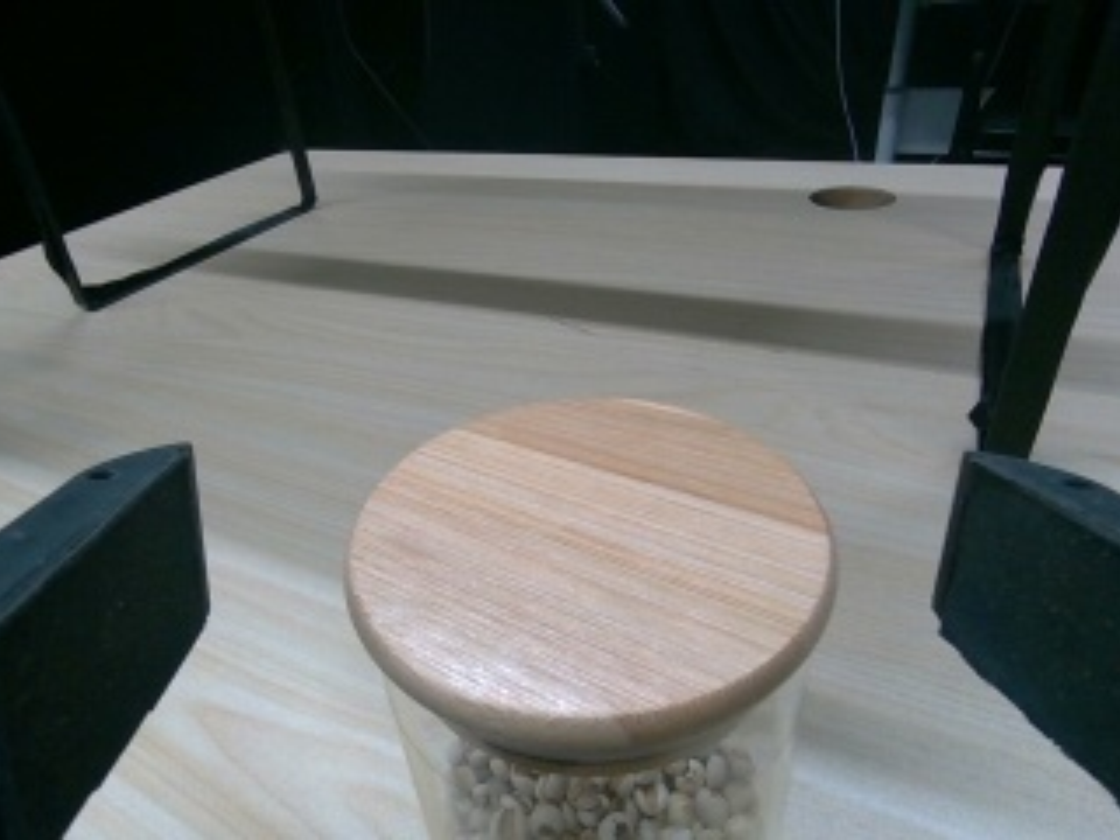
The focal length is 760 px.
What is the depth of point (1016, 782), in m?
0.15
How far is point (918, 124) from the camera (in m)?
1.77
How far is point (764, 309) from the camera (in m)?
0.35
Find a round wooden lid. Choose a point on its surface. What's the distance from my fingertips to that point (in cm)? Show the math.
Where the fingertips would meet: at (555, 463), depth ≈ 11.2 cm
Round wooden lid: at (593, 551), depth ≈ 10.3 cm
Ahead = object depth - fingertip depth = 10.3 - 11.2 = -0.9 cm
Right of the fingertips ≈ 0.4 cm
Down from the fingertips ≈ 1.1 cm
Distance = √(ahead² + right² + down²) = √((-0.9)² + 0.4² + 1.1²) = 1.5 cm
